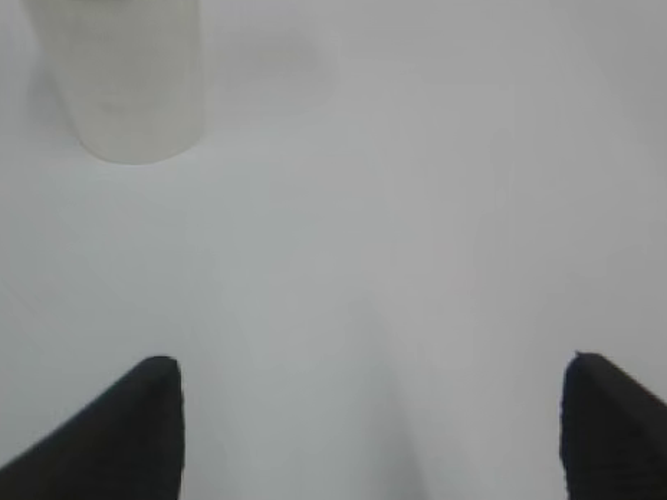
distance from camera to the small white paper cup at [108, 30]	23.8 centimeters
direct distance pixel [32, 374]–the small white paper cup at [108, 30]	11.4 centimeters
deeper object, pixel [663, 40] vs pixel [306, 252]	Pixel [663, 40]
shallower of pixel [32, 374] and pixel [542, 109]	Pixel [32, 374]
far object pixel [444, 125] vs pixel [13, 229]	Pixel [444, 125]
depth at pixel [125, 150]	28.6 centimeters
